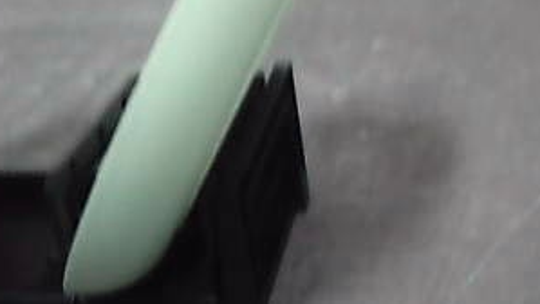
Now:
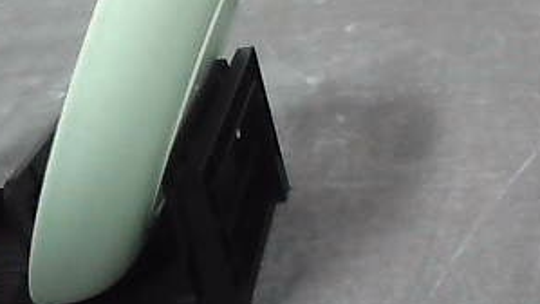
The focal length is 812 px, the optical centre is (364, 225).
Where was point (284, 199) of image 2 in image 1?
[304, 210]
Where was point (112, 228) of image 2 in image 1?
[151, 229]
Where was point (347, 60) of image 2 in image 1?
[373, 77]
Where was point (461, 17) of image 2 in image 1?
[487, 45]
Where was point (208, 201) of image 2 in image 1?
[241, 210]
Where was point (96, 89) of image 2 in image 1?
[155, 99]
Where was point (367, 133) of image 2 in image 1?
[389, 152]
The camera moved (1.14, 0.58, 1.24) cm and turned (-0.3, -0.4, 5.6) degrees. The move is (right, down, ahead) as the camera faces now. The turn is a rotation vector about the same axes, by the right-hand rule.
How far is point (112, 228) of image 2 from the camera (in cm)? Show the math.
Same point in image 1: (151, 229)
Lens distortion: small
Without the rotation = (151, 229) rotated by (0.3, 0.4, -5.6) degrees = (158, 245)
Disparity in x = 158 - 112 = 46 px
Pixels from centre = 158 - 364 = -206 px
Depth = (focal length × move right - pixels from centre × move ahead) / disparity = (812 × 1.14 - (-206) × 1.24) / 46 = (925.68 - (-255.44)) / 46 = 1181.12 / 46 = 25.7 cm
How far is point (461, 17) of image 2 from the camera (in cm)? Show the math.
Same point in image 1: (487, 45)
Lens distortion: small
Without the rotation = (487, 45) rotated by (0.3, 0.4, -5.6) degrees = (475, 29)
Disparity in x = 475 - 461 = 14 px
Pixels from centre = 475 - 364 = 111 px
Depth = (focal length × move right - pixels from centre × move ahead) / disparity = (812 × 1.14 - 111 × 1.24) / 14 = (925.68 - 137.64) / 14 = 788.04 / 14 = 56.3 cm
